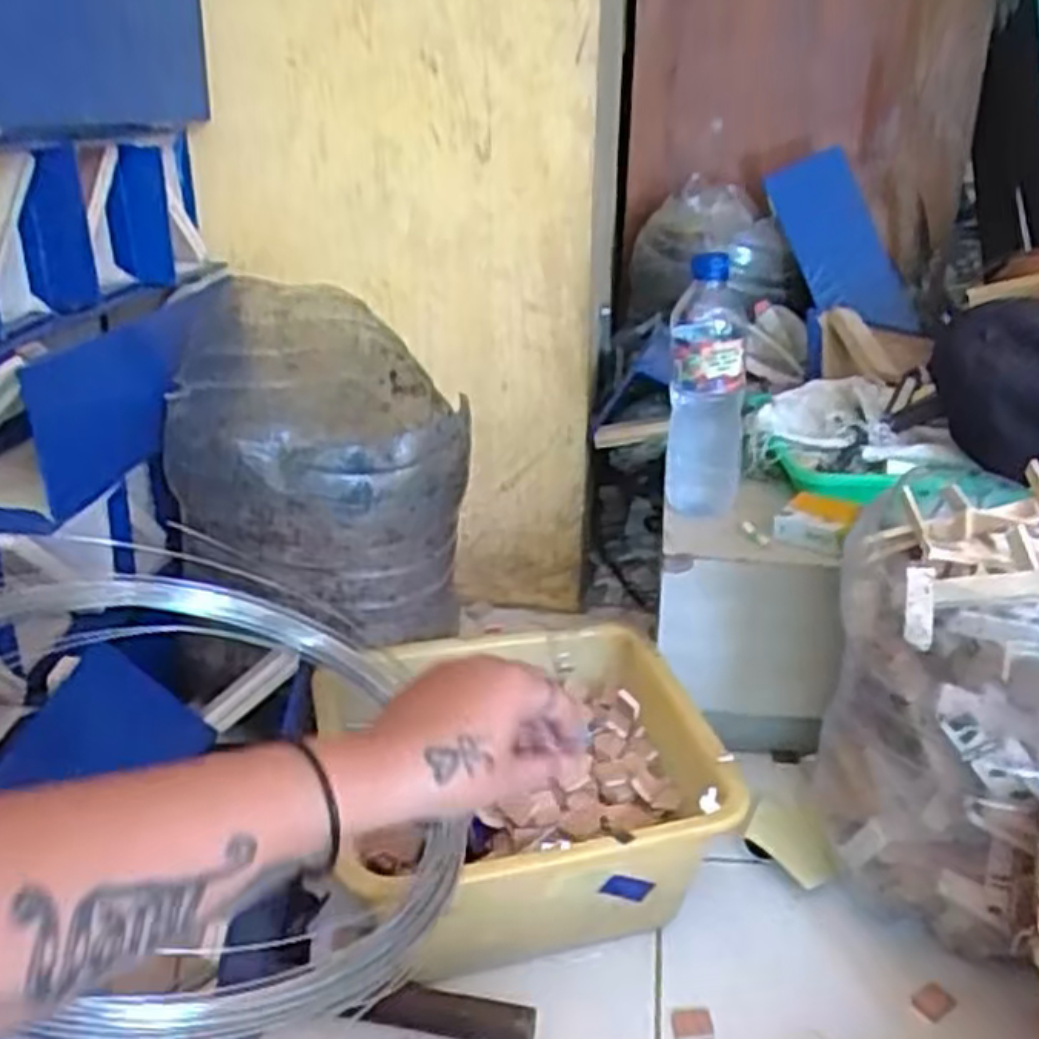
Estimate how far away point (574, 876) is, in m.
0.698
